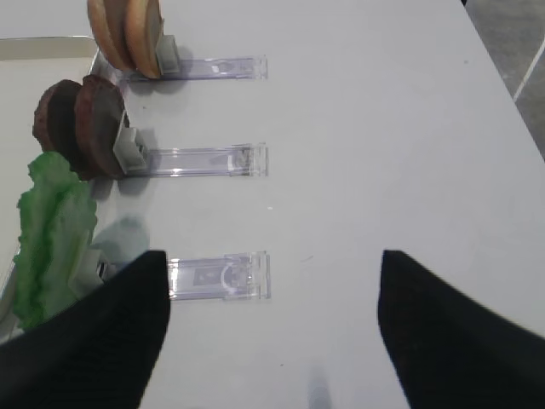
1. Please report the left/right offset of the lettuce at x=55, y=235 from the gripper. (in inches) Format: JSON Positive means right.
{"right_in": -4.8}
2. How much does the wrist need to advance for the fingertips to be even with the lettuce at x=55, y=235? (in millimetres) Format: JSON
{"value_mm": 105}
